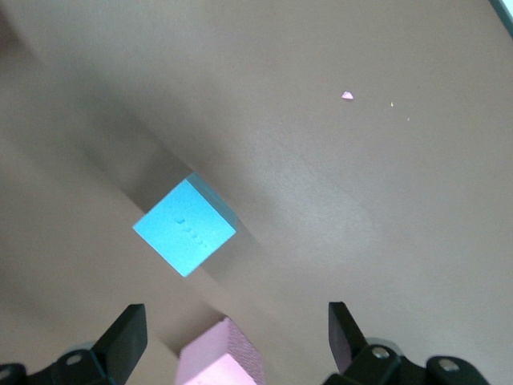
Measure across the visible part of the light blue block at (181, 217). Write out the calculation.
Real size ≈ 5.9 cm
Edges: (163, 198), (213, 252)
Size in the image = √((213 − 163)² + (252 − 198)²) = 74 px
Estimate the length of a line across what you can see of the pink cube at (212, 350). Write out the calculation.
Real size ≈ 8.0 cm
Edges: (181, 350), (256, 350)
Size in the image = 256 − 181 = 75 px
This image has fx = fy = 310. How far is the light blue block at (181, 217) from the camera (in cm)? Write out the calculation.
Distance = focal length × real size ÷ size in the image = 310 × 5.9 ÷ 74 = 24.7 cm
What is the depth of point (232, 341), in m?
0.30
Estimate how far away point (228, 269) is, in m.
0.32
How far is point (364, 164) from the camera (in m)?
0.31
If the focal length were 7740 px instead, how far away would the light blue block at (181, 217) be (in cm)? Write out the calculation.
Distance = focal length × real size ÷ size in the image = 7740 × 5.9 ÷ 74 = 617.1 cm
